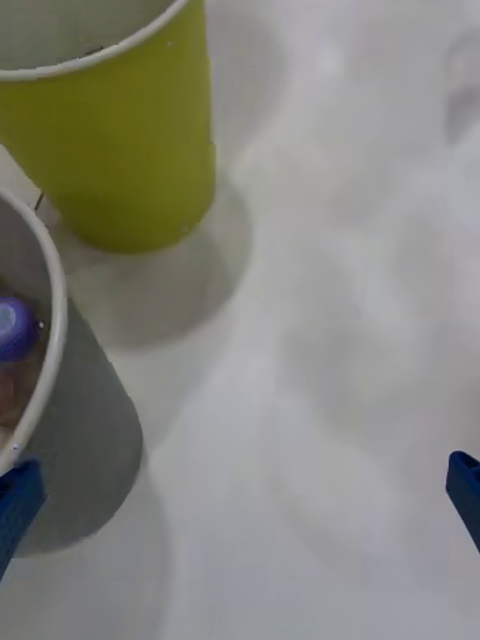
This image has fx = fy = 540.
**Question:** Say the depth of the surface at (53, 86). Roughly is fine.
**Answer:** It's roughly 31 centimetres from the lens.

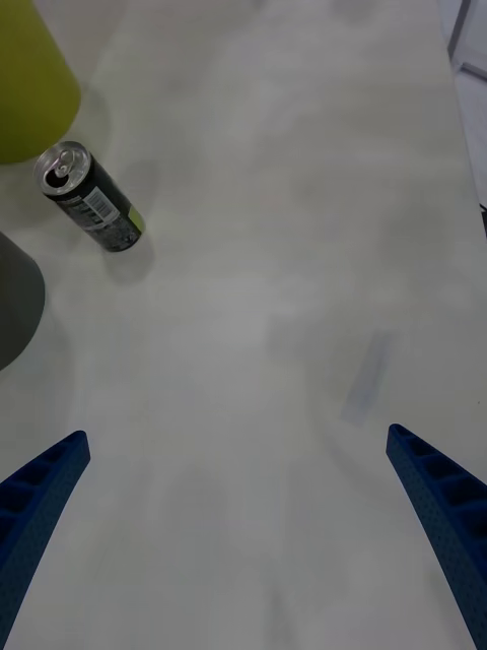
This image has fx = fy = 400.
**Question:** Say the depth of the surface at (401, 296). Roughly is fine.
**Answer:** It's roughly 34 centimetres from the lens.

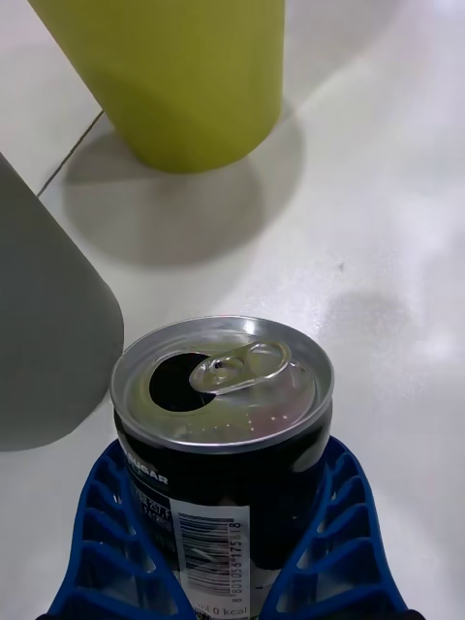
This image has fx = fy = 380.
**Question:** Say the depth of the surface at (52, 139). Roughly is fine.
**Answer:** It's roughly 39 centimetres from the lens.

